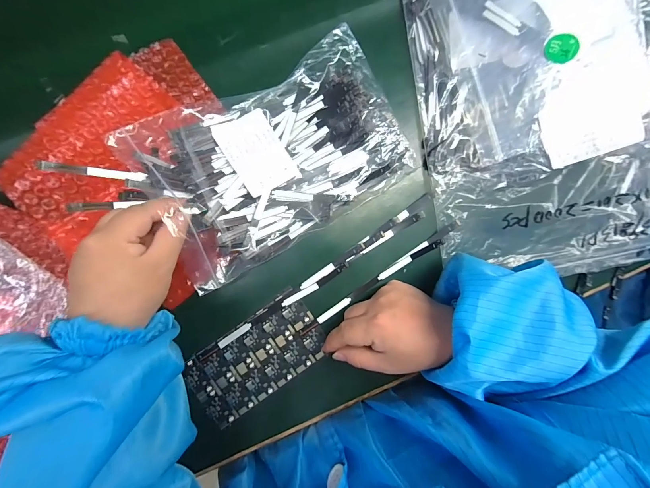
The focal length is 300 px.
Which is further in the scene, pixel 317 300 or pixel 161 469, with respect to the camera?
pixel 317 300

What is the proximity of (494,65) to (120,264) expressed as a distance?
0.342 meters

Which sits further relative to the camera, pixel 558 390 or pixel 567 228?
pixel 567 228

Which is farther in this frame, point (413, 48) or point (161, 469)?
point (413, 48)

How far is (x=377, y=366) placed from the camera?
258mm

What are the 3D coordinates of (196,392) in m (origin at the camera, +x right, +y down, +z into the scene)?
(-0.123, 0.142, 0.288)

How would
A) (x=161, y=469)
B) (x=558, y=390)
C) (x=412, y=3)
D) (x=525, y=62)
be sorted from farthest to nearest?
1. (x=412, y=3)
2. (x=525, y=62)
3. (x=558, y=390)
4. (x=161, y=469)

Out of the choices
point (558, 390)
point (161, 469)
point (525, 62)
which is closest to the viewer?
point (161, 469)

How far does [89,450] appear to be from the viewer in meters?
0.149

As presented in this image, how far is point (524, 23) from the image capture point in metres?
0.262

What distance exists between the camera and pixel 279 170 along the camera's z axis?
28.2cm

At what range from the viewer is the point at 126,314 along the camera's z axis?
193 millimetres

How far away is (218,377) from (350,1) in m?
0.383

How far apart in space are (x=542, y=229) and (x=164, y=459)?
37.9 cm

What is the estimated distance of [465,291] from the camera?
0.222m

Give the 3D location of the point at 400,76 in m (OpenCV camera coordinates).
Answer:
(0.074, -0.164, 0.297)

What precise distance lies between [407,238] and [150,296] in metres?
0.229

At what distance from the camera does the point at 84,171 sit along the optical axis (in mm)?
228

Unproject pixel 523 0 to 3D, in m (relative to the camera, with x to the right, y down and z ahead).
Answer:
(0.173, -0.211, 0.262)

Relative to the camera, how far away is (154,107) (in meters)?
0.254

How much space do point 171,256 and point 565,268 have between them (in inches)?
13.92

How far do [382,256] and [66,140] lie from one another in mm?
288

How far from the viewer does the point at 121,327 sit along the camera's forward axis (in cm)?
19.1
